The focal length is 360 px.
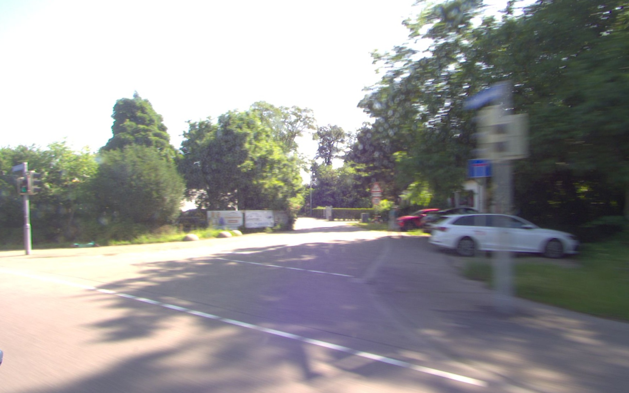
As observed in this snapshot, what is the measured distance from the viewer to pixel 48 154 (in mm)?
19157

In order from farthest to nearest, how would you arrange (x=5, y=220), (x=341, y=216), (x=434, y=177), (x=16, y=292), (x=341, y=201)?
(x=341, y=201) → (x=341, y=216) → (x=5, y=220) → (x=434, y=177) → (x=16, y=292)

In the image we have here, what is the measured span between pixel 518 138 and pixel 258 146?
74.2 ft

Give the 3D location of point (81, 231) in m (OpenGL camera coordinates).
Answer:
(-11.98, -1.74, -18.47)

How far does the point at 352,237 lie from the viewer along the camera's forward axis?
18.6 metres

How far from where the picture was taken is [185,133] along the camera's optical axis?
30708 millimetres

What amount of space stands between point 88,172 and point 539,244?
71.1 ft

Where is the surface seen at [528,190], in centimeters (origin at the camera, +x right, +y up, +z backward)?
(959, 25, -1589)

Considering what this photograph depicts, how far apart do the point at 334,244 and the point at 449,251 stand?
181 inches

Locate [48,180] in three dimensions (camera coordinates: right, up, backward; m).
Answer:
(-14.03, 0.82, -19.11)

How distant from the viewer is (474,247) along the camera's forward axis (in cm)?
1202

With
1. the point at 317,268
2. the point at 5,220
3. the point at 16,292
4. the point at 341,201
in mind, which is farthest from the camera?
the point at 341,201

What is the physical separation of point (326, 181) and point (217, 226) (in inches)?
1996

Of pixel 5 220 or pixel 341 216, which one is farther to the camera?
pixel 341 216

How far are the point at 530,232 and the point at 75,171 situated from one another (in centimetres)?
2338

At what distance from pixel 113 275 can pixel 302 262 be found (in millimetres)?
4798

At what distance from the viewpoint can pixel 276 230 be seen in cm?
2659

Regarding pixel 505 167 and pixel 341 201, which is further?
pixel 341 201

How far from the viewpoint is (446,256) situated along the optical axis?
12029mm

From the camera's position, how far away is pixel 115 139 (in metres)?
24.5

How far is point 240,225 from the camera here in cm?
2529

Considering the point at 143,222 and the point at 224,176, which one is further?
the point at 224,176

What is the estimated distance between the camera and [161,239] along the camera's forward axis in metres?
18.9
